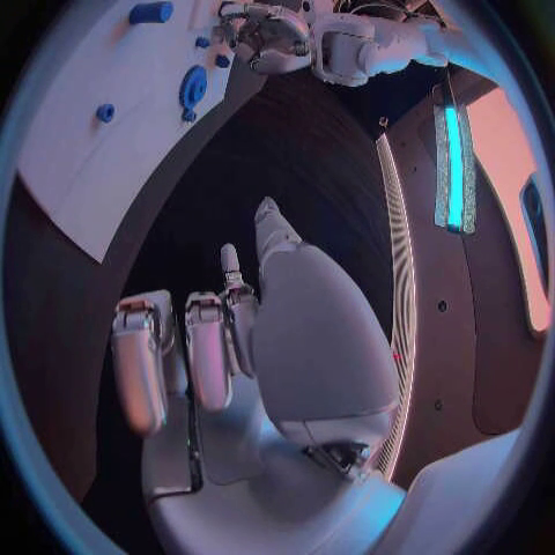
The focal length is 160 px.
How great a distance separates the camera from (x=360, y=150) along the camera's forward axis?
1552 mm

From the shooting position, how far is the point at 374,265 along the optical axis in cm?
118.4

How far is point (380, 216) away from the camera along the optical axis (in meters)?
1.431

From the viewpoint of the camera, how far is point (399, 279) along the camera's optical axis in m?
1.308

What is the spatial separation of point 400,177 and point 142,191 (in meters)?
2.567

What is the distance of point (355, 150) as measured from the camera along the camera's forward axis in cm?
147.3

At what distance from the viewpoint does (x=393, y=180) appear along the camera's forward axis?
161.9 cm

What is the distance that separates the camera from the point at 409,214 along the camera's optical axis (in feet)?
4.402

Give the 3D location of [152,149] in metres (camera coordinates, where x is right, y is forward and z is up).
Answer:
(-0.184, 0.166, 0.157)

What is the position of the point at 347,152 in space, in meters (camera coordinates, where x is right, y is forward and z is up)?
(0.799, 1.352, 1.075)

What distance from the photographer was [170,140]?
7.84 inches

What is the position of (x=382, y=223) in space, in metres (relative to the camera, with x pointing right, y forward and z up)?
(1.187, 1.412, 0.469)

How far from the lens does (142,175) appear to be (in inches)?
6.83
